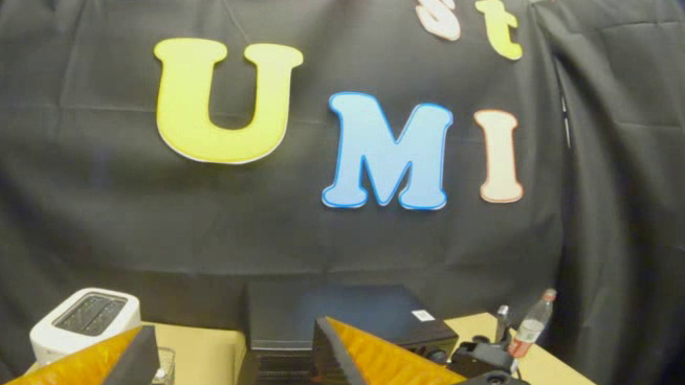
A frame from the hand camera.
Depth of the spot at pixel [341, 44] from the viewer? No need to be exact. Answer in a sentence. The distance between the lens and the spot at pixel [341, 44] is 79cm.
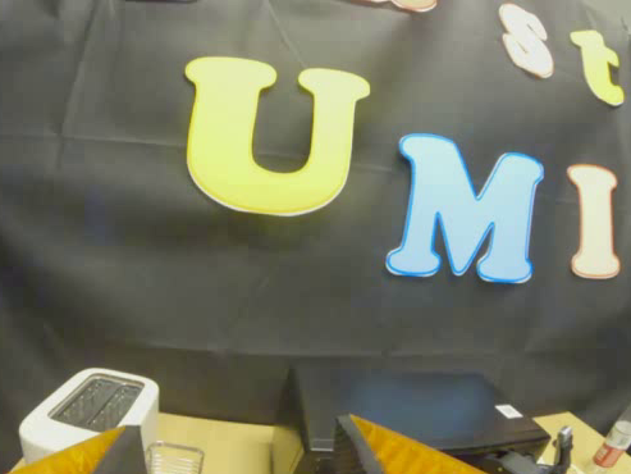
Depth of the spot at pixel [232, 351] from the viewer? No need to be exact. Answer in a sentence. The distance between the lens and the spot at pixel [232, 351] is 73cm.
